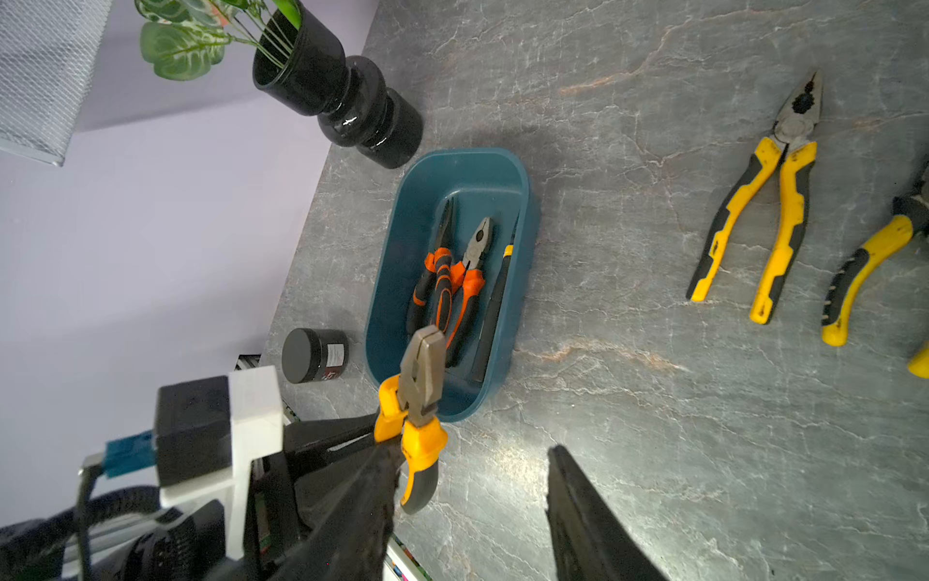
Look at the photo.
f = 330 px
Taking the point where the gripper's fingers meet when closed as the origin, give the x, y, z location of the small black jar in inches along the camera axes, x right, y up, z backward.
(-8.3, -1.5, -13.0)
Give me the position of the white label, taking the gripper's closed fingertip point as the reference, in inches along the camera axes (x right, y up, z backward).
(-7.1, -1.8, -14.1)
